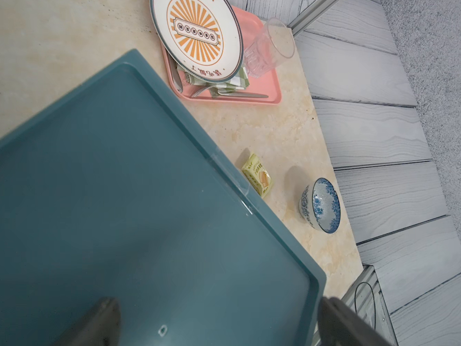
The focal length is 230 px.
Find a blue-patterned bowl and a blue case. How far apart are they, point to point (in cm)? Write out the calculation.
Blue-patterned bowl: pixel (320, 202), depth ≈ 56.2 cm
Blue case: pixel (105, 202), depth ≈ 10.4 cm
Difference across the image ≈ 31.7 cm
Depth difference = 56.2 − 10.4 = 45.8 cm
Distance = √(difference across the image² + depth difference²) = √(31.7² + 45.8²) = 55.7 cm
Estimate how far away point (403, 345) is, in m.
0.681
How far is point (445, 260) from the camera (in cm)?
57.8
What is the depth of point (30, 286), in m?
0.084
